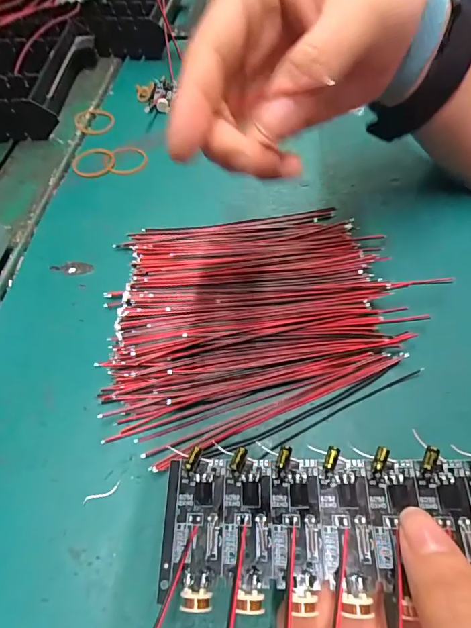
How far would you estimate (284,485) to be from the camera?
136mm

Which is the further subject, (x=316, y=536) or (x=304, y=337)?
(x=304, y=337)

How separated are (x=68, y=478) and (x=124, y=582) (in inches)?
2.04

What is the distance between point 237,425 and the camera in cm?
19.8

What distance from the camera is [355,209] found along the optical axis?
0.279m

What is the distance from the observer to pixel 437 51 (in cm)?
19.3

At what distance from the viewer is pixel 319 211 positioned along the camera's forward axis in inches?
10.85

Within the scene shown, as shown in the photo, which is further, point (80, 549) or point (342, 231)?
point (342, 231)

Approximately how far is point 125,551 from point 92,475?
0.037 m

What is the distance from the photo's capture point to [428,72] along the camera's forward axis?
0.646ft

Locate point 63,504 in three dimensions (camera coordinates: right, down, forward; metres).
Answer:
(-0.077, 0.085, 0.180)

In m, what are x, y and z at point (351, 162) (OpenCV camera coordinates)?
(0.086, -0.113, 0.299)

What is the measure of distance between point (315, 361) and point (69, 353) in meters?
0.135

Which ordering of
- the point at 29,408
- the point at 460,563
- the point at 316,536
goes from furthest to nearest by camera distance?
the point at 29,408
the point at 316,536
the point at 460,563

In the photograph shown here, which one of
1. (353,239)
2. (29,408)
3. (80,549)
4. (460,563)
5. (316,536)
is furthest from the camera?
(353,239)

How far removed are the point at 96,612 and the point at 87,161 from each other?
0.943 feet

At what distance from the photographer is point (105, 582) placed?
0.535 feet

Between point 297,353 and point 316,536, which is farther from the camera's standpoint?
point 297,353

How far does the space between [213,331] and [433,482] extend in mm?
121

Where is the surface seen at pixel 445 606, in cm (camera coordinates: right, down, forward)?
(5.1, 7.1, 9.8)

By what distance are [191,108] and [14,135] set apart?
259mm

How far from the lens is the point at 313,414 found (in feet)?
0.657

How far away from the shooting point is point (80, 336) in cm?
22.8
